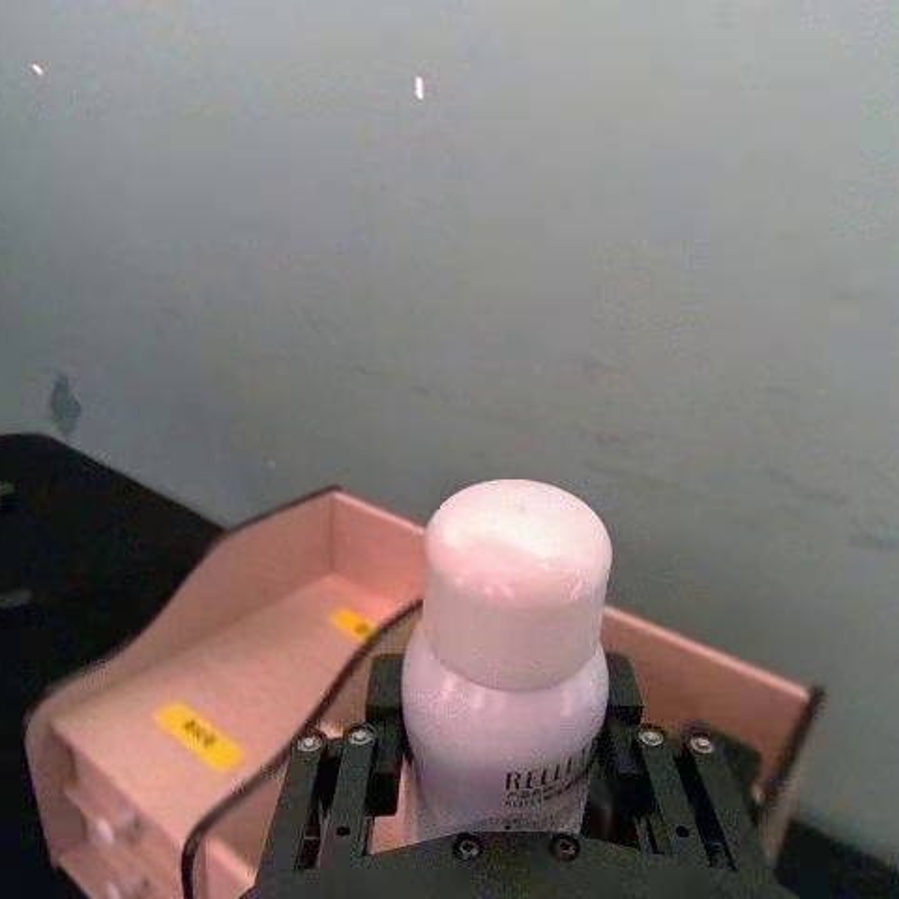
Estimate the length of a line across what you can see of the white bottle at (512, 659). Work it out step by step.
Real size ≈ 3.7 cm
Endpoints: (405, 658), (604, 661)
Apparent size = √((604 - 405)² + (661 - 658)²) = 199 px
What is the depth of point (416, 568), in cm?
40.5
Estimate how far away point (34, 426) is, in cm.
85.5
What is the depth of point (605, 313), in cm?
40.1
